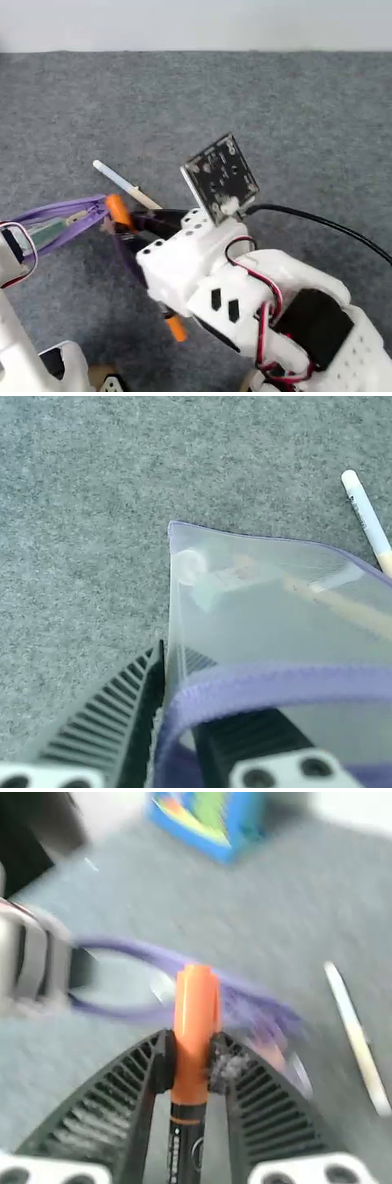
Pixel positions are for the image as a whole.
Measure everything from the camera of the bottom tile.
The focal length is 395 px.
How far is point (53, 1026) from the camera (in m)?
0.456
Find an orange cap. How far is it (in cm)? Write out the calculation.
Position in the image: (195, 1007)
Edges: (194, 1104), (198, 965)
Apparent span = sqrt((198 - 194)^2 + (1104 - 965)^2) = 139 px
Real span: about 4.5 cm
Distance from the camera = focal length * real span / apparent span = 395 * 4.5 / 139 = 12.8 cm
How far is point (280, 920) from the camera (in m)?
0.475
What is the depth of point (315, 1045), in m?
0.367
